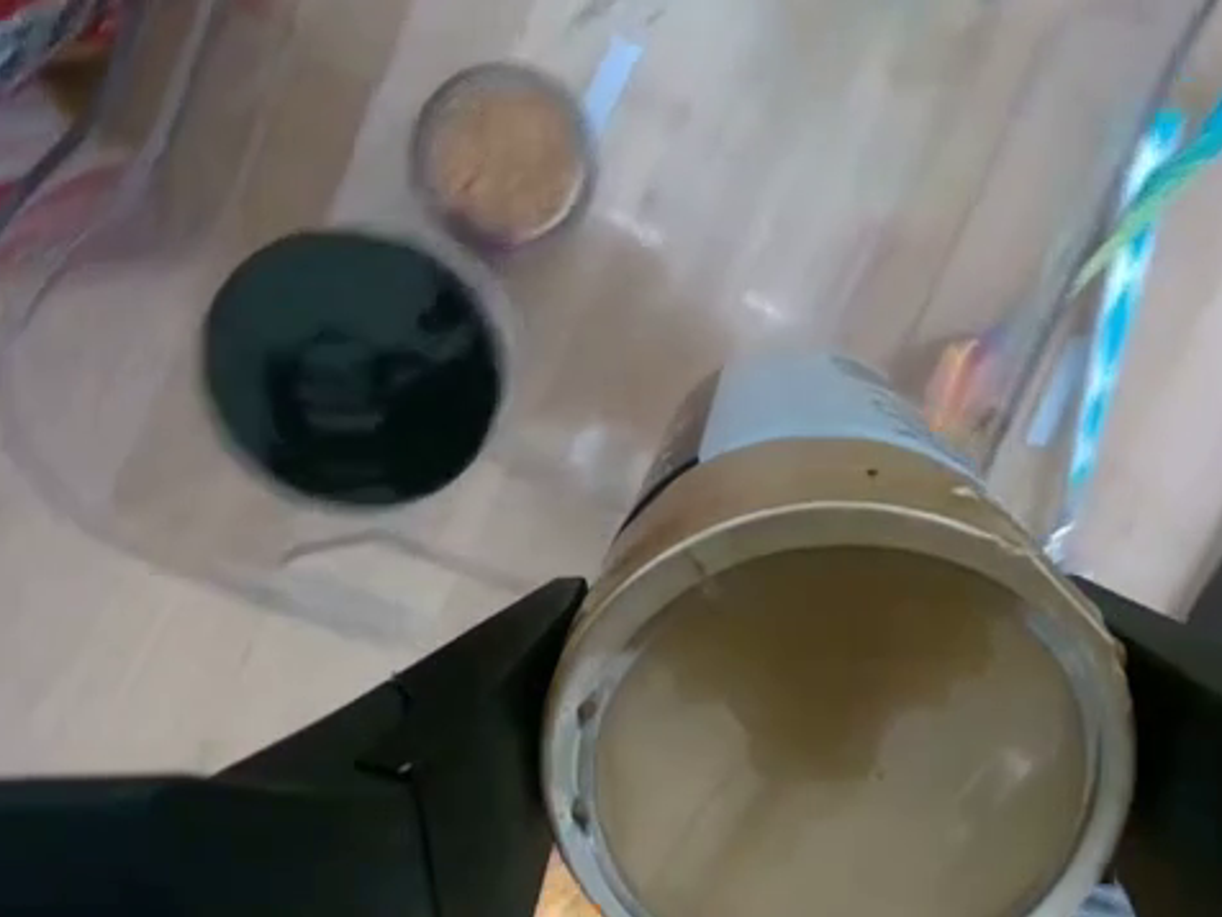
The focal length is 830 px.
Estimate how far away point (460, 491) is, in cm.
24.7
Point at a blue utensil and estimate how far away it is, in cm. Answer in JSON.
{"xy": [1164, 178], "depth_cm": 26.7}
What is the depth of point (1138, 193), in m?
0.269
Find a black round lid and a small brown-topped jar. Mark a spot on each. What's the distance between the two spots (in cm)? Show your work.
Black round lid: pixel (355, 368), depth ≈ 12.7 cm
Small brown-topped jar: pixel (501, 150), depth ≈ 17.3 cm
Difference across the image ≈ 5.2 cm
Depth difference = 17.3 − 12.7 = 4.6 cm
Total distance = √(difference across the image² + depth difference²) = √(5.2² + 4.6²) = 6.9 cm
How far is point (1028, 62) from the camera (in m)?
0.254
